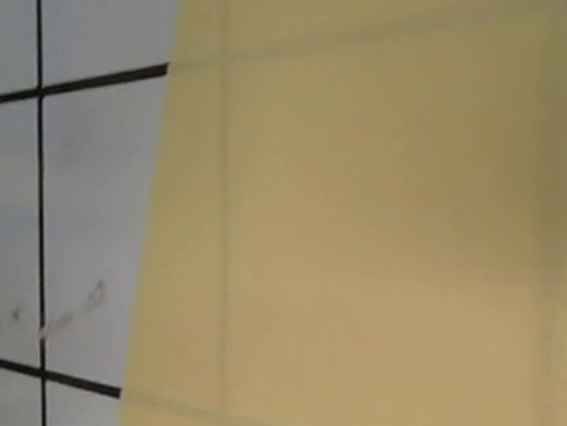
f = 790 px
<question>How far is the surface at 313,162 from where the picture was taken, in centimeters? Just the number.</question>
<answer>19.9</answer>
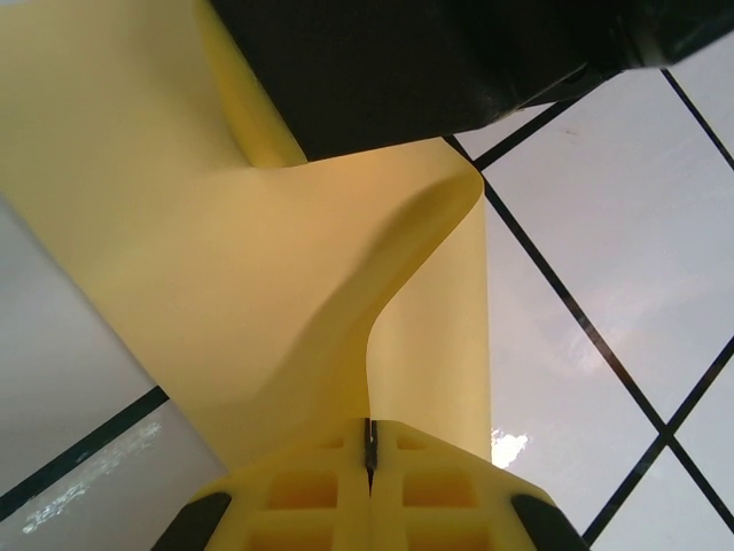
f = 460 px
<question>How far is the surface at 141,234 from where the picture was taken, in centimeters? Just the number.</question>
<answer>10.5</answer>
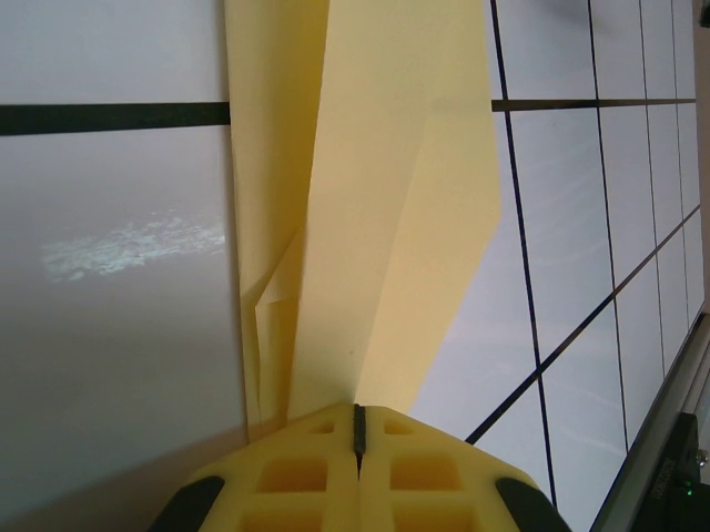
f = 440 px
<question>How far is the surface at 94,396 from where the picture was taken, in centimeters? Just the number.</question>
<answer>6.4</answer>
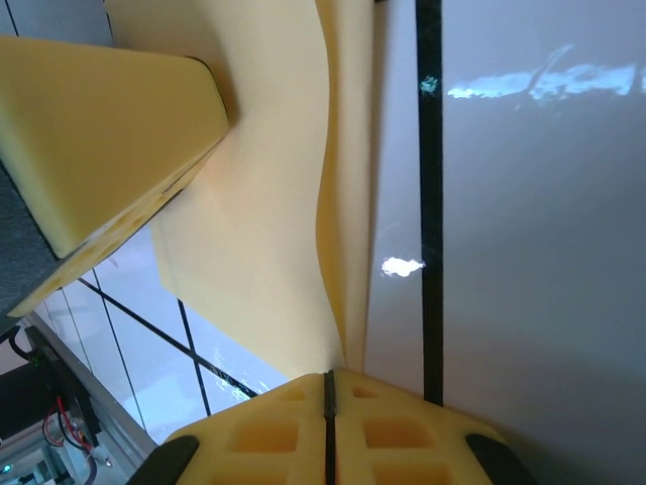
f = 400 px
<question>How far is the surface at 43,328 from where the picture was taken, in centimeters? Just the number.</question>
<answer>42.3</answer>
